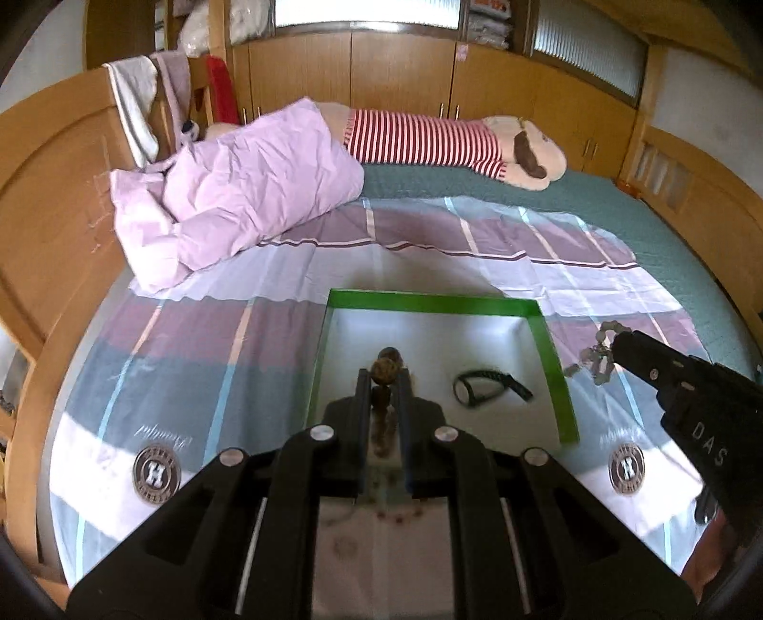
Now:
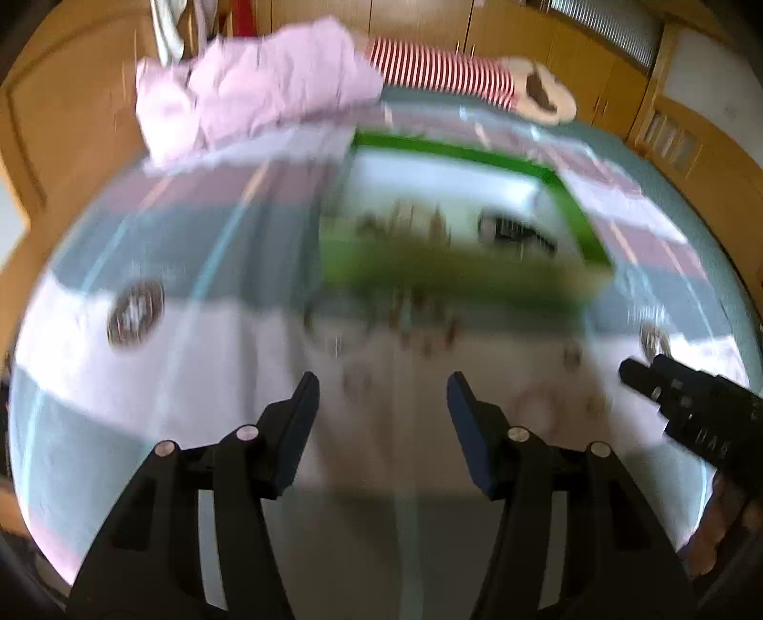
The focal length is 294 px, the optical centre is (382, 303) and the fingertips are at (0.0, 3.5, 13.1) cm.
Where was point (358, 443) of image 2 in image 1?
[346, 587]
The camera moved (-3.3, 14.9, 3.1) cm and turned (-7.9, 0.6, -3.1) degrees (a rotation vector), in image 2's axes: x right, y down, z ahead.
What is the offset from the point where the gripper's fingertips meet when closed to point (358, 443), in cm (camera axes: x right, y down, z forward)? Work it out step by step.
Same point in image 1: (346, 587)
Lens distortion: too large to triangulate
Estimated depth ≈ 18.9 cm
Right of the camera ≈ -1.7 cm
Down from the camera ≈ 9.8 cm
From the fingertips = (right, down, depth) - fingertips = (-1.7, 9.8, 18.9) - (0.0, 3.5, 13.1) = (-1.7, 6.3, 5.8) cm
Between the fingers? no
